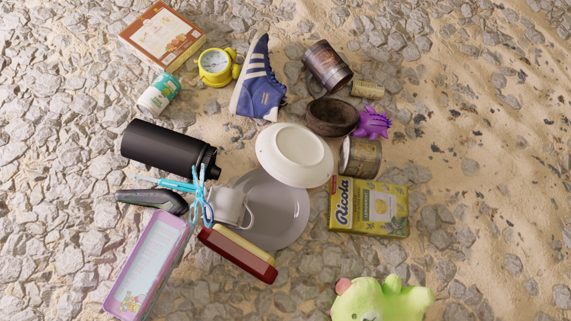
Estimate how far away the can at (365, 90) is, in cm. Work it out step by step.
Edges: (350, 87), (384, 93)
True size across the view ≈ 8.4 cm
Size in the image = √((384 − 350)² + (93 − 87)²) = 35 px
Focal length ≈ 410 px
Distance from the camera = focal length × true size ÷ size in the image = 410 × 8.4 ÷ 35 = 98.4 cm
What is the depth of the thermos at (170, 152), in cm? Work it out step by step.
Edges: (122, 137), (221, 169)
True size across the view ≈ 21.7 cm
Size in the image = √((221 − 122)² + (169 − 137)²) = 104 px
Distance from the camera = focal length × true size ÷ size in the image = 410 × 21.7 ÷ 104 = 85.5 cm
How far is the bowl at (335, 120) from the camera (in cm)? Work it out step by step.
Edges: (305, 116), (359, 116)
True size across the view ≈ 12.3 cm
Size in the image = 359 − 305 = 54 px
Distance from the camera = focal length × true size ÷ size in the image = 410 × 12.3 ÷ 54 = 93.4 cm
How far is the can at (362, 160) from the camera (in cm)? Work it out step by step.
Edges: (360, 137), (360, 178)
True size across the view ≈ 9.0 cm
Size in the image = 178 − 137 = 41 px
Distance from the camera = focal length × true size ÷ size in the image = 410 × 9.0 ÷ 41 = 90.0 cm
